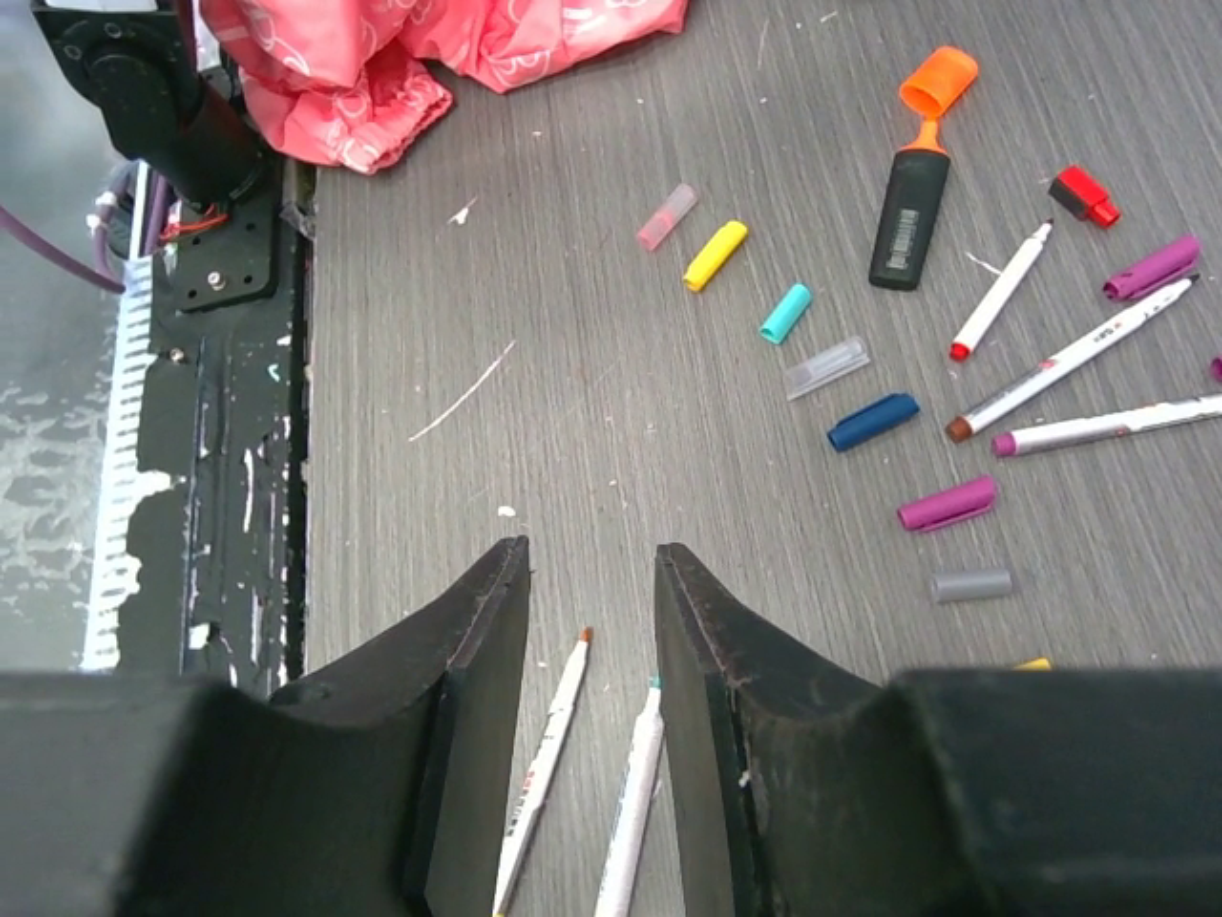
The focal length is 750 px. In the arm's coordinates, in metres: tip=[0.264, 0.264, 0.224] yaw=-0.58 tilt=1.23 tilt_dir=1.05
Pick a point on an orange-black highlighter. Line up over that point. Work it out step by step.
Orange-black highlighter: at (944, 77)
Going straight down, the gripper lands at: (678, 659)
Gap right in the picture ≈ 0.153 m
Gap up in the picture ≈ 0.290 m
Picture right, in the arm's axes = (cos(yaw), sin(yaw)) = (cos(-0.58), sin(-0.58)) = (0.836, -0.548)
Picture up, in the arm's axes = (-sin(yaw), cos(yaw)) = (0.548, 0.836)
Move = gap right · picture right + gap up · picture up = 0.153 · (0.836, -0.548) + 0.290 · (0.548, 0.836) = (0.287, 0.159) m
Target = tip + move = (0.264, 0.264) + (0.287, 0.159) = (0.551, 0.423) m
Distance to move = √(0.287² + 0.159²) = 0.328 m
Lined up already (within 0.02 m)? 0.328 ≥ 0.02, so no
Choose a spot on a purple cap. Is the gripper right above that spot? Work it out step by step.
Purple cap: at (1173, 262)
Going straight down, the gripper lands at: (678, 659)
Gap right in the picture ≈ 0.235 m
Gap up in the picture ≈ 0.168 m
Picture right, in the arm's axes = (cos(yaw), sin(yaw)) = (cos(-0.58), sin(-0.58)) = (0.836, -0.548)
Picture up, in the arm's axes = (-sin(yaw), cos(yaw)) = (0.548, 0.836)
Move = gap right · picture right + gap up · picture up = 0.235 · (0.836, -0.548) + 0.168 · (0.548, 0.836) = (0.289, 0.012) m
Target = tip + move = (0.264, 0.264) + (0.289, 0.012) = (0.553, 0.276) m
Distance to move = √(0.289² + 0.012²) = 0.289 m
Lined up (within 0.02 m)? 0.289 ≥ 0.02, so no
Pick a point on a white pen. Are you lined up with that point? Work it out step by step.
White pen: at (1007, 281)
Going straight down, the gripper lands at: (678, 659)
Gap right in the picture ≈ 0.166 m
Gap up in the picture ≈ 0.171 m
Picture right, in the arm's axes = (cos(yaw), sin(yaw)) = (cos(-0.58), sin(-0.58)) = (0.836, -0.548)
Picture up, in the arm's axes = (-sin(yaw), cos(yaw)) = (0.548, 0.836)
Move = gap right · picture right + gap up · picture up = 0.166 · (0.836, -0.548) + 0.171 · (0.548, 0.836) = (0.232, 0.052) m
Target = tip + move = (0.264, 0.264) + (0.232, 0.052) = (0.496, 0.316) m
Distance to move = √(0.232² + 0.052²) = 0.238 m
Lined up (within 0.02 m)? 0.238 ≥ 0.02, so no
